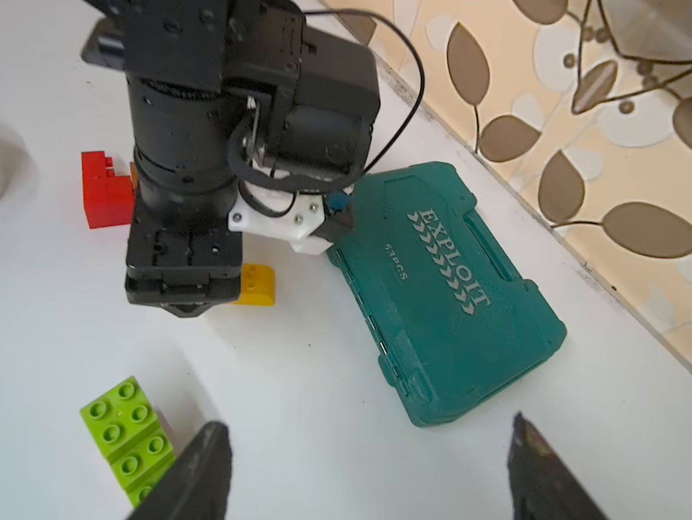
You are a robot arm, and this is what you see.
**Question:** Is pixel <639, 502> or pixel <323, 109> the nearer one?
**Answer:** Pixel <323, 109> is nearer the lens.

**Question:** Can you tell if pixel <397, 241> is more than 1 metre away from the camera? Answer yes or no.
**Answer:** No.

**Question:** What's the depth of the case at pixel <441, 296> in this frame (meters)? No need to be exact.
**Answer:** The depth is 0.42 metres.

